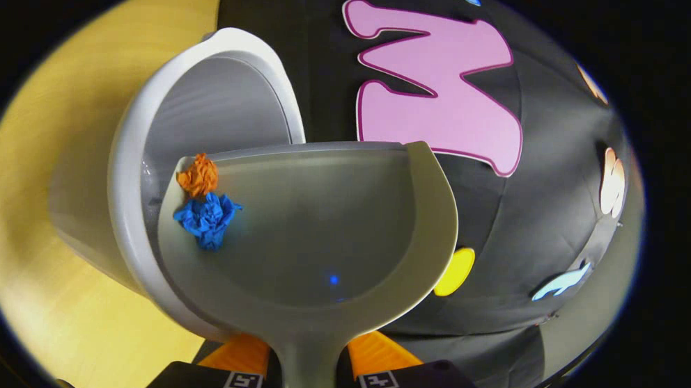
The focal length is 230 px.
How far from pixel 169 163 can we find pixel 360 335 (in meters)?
0.260

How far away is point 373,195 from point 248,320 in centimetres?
13.2

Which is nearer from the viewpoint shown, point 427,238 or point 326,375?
point 326,375

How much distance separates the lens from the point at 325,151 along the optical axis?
0.568 feet

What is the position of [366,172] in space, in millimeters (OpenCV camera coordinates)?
(17, -20, 175)

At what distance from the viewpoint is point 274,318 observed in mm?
112

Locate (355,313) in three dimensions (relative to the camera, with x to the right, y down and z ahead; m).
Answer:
(0.009, 0.084, 0.121)

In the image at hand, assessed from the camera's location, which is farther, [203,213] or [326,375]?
[203,213]

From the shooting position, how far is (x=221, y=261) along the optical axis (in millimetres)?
138

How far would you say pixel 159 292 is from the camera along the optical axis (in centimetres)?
6.4

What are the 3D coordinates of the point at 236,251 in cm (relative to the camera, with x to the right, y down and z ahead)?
(-7.9, 4.7, 14.4)

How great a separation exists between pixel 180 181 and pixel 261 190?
66 mm

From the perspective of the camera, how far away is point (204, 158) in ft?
0.505

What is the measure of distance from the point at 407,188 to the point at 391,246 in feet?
0.177

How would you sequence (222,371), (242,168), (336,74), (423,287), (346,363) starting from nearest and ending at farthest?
1. (222,371)
2. (346,363)
3. (423,287)
4. (242,168)
5. (336,74)

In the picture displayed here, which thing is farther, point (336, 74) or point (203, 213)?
point (336, 74)

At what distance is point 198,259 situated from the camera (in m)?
0.126

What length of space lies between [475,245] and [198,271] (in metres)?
0.372

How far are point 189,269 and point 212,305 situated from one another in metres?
0.034

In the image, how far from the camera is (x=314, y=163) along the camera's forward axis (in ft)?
0.563

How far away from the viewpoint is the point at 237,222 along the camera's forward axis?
0.152 meters

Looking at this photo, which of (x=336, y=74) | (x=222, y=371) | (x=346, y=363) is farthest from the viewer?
(x=336, y=74)

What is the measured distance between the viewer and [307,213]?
16.0 centimetres
